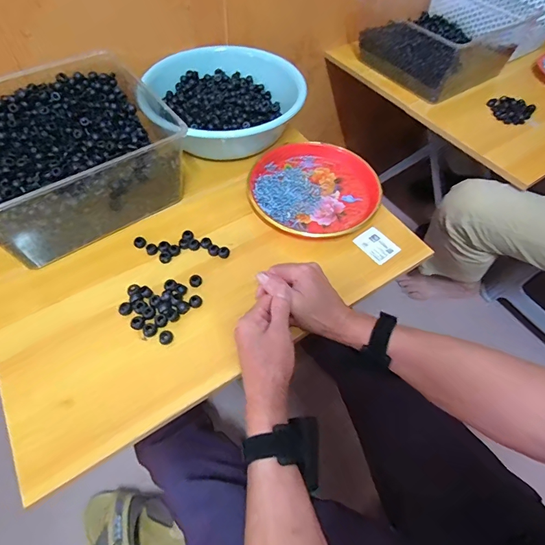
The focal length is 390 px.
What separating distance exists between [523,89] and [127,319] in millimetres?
975

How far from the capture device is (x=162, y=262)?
56.9 cm

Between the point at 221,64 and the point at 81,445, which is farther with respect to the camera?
the point at 221,64

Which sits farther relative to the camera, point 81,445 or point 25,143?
point 25,143

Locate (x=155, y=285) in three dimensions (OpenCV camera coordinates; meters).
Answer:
(-0.164, 0.016, 0.544)

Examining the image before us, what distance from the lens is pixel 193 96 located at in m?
0.72

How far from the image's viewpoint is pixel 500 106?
796 millimetres

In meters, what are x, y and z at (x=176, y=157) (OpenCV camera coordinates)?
(-0.146, -0.175, 0.567)

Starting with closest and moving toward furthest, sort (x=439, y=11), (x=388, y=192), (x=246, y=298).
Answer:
(x=246, y=298), (x=439, y=11), (x=388, y=192)

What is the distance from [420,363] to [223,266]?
292mm

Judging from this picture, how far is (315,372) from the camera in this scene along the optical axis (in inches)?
31.49

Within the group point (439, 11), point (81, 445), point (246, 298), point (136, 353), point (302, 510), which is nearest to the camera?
point (302, 510)

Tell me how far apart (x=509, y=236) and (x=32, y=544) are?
1.07 meters

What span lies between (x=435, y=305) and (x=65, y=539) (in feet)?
3.24

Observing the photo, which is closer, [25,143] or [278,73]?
[25,143]

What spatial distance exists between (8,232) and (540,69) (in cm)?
109.3

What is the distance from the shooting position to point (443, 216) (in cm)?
74.5

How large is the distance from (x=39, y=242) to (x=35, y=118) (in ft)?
0.76

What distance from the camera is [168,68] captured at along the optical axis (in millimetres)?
712

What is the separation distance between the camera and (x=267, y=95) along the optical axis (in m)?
0.76

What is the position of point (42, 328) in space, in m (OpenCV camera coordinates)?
(-0.294, 0.069, 0.501)

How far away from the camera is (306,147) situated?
68.6cm

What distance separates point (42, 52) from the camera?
611mm
